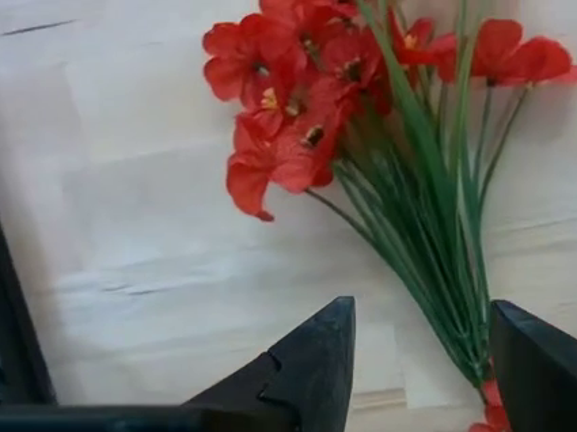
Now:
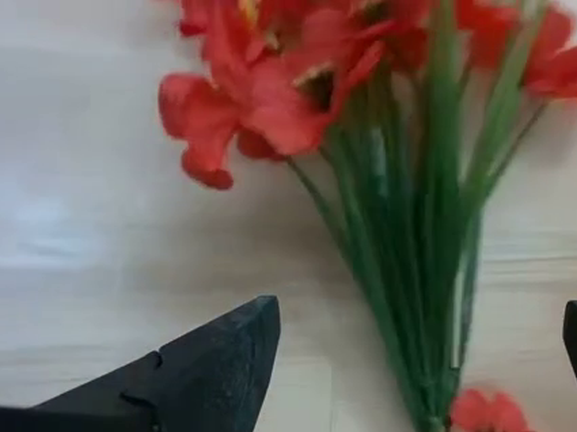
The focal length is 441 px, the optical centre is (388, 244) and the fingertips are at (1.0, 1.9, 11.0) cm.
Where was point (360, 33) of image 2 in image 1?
[340, 94]
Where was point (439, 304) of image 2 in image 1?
[455, 278]
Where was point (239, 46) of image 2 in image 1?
[258, 132]
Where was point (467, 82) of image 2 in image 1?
[446, 96]
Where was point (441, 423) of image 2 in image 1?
[480, 368]
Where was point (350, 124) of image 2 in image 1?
[357, 151]
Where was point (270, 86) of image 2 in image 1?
[286, 148]
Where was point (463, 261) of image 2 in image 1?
[467, 240]
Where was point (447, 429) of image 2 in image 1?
[485, 373]
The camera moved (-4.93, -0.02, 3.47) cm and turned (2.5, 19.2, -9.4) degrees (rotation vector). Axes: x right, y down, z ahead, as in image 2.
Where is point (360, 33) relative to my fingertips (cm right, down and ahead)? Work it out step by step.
In image 1: (340, 94)
Lens distortion: small
Corrected for the turn = (340, 94) rotated by (-2.5, -19.2, 9.4) degrees = (208, 84)
Parallax in x = 208 - 360 = -152 px
Pixels from centre = 208 - 388 = -180 px
Depth = (focal length * move right - pixels from centre * move ahead) / parallax = (441 * (-4.93) - (-180) * 3.47) / (-152) = (-2174.13 - (-624.6)) / (-152) = -1549.53 / (-152) = 10.2 cm
Right of the camera = (x - centre x) * depth / focal length = (360 - 388) * 10.2 / 441 = -0.6 cm
Down from the camera = (y - centre y) * depth / focal length = (33 - 244) * 10.2 / 441 = -4.9 cm
Offset = (right, down, depth) - fingertips = (-0.6, -4.9, 10.2) - (1.0, 1.9, 11.0) = (-1.6, -6.8, -0.8) cm
Between the fingers? no
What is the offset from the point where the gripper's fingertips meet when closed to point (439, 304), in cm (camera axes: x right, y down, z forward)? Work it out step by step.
In image 1: (455, 278)
Lens distortion: small
Corrected for the turn = (455, 278) rotated by (-2.5, -19.2, 9.4) degrees = (298, 296)
Parallax in x = 298 - 439 = -141 px
Pixels from centre = 298 - 388 = -90 px
Depth = (focal length * move right - pixels from centre * move ahead) / parallax = (441 * (-4.93) - (-90) * 3.47) / (-141) = (-2174.13 - (-312.3)) / (-141) = -1861.83 / (-141) = 13.2 cm
Right of the camera = (x - centre x) * depth / focal length = (439 - 388) * 13.2 / 441 = 1.5 cm
Down from the camera = (y - centre y) * depth / focal length = (304 - 244) * 13.2 / 441 = 1.8 cm
Offset = (right, down, depth) - fingertips = (1.5, 1.8, 13.2) - (1.0, 1.9, 11.0) = (0.5, -0.1, 2.2) cm
Between the fingers? no
